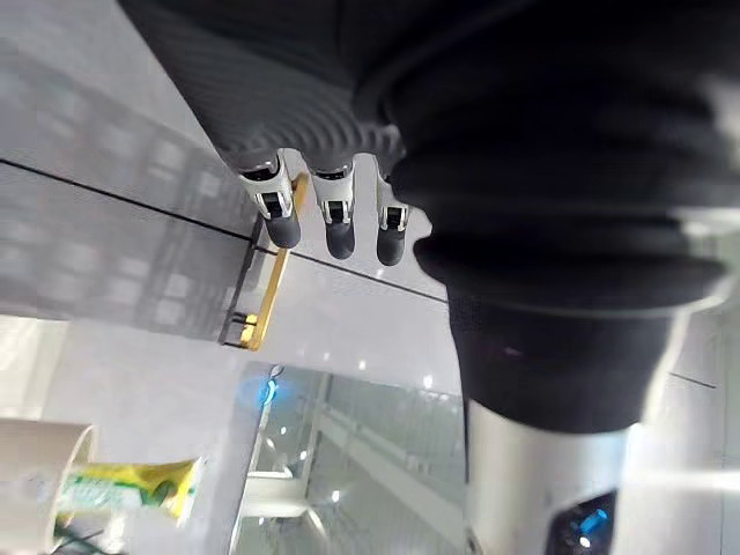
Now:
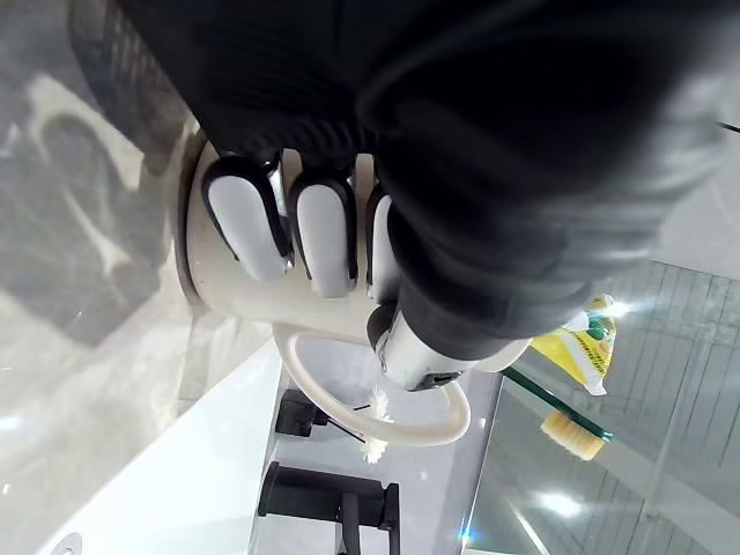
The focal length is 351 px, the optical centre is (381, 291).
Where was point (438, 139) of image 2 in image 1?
on the gripper
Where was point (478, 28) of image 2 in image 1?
on the gripper
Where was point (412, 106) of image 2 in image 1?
on the gripper
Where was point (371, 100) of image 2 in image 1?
on the gripper
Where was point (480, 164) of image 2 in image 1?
on the gripper
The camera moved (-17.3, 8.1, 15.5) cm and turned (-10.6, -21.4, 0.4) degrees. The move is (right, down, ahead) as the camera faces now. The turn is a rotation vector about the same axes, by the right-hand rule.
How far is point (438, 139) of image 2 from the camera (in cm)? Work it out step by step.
Match in image 1: it moves with the camera, so can't triangulate
Depth by eye ≈ 6.5 cm
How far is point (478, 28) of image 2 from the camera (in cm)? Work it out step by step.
Match in image 1: it moves with the camera, so can't triangulate
Depth by eye ≈ 5.2 cm
